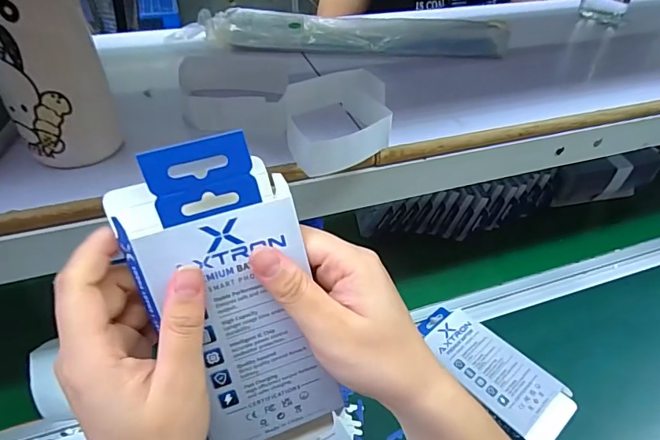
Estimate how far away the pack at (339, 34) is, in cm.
51.9
